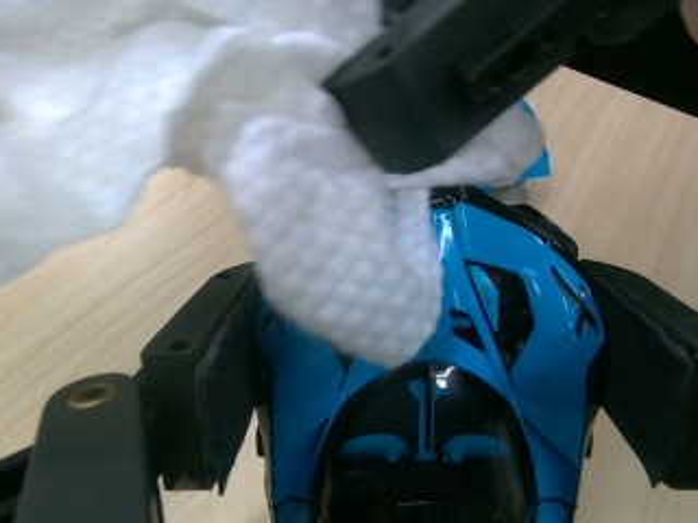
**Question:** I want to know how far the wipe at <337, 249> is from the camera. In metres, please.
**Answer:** 0.074

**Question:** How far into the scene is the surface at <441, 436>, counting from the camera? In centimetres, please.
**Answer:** 7.5

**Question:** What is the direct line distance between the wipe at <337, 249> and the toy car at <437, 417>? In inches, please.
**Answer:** 1.2

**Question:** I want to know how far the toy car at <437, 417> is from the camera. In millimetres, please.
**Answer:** 75

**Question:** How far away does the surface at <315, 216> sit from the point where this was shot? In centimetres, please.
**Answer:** 7.3

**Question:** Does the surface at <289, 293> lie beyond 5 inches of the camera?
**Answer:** no

